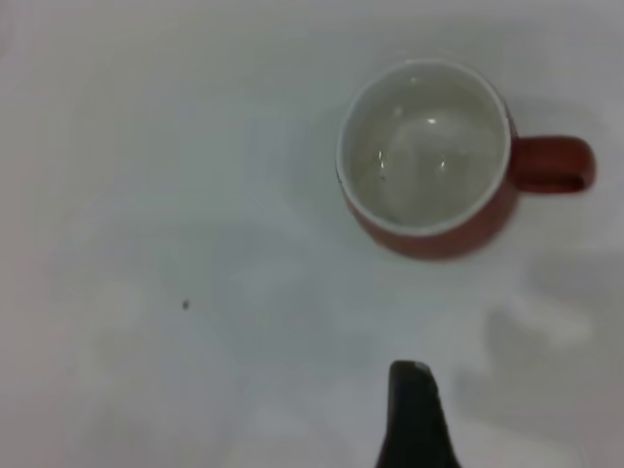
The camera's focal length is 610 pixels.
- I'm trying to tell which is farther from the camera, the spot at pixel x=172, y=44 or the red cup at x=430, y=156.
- The spot at pixel x=172, y=44
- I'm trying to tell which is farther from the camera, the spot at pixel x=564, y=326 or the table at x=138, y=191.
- The table at x=138, y=191
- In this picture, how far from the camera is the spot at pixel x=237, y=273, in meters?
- 0.371 meters
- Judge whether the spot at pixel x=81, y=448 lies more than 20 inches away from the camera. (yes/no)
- No
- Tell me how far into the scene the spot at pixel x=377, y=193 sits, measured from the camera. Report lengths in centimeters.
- 35.2 centimeters
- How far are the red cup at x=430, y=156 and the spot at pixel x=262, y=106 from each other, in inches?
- 4.3 inches
